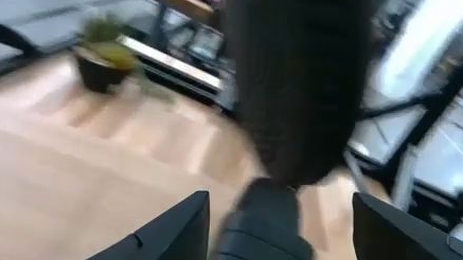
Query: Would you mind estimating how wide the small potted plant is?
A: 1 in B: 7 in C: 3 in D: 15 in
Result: C: 3 in
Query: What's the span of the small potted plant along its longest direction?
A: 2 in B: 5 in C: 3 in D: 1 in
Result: B: 5 in
